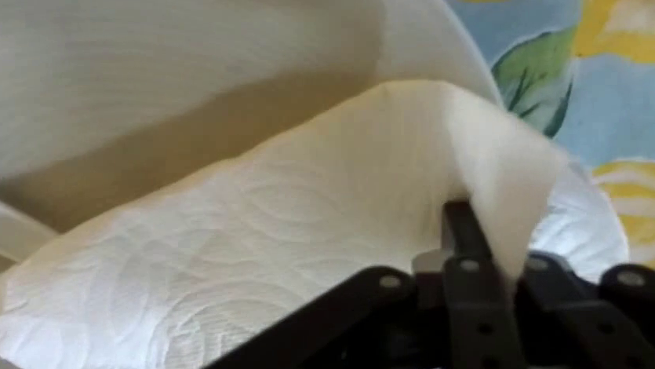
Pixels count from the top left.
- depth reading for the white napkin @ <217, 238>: 16.2cm.
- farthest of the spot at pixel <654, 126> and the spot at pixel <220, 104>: The spot at pixel <654, 126>.
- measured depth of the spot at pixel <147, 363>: 17.0cm.
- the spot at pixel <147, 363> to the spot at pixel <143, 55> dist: 8.7cm.
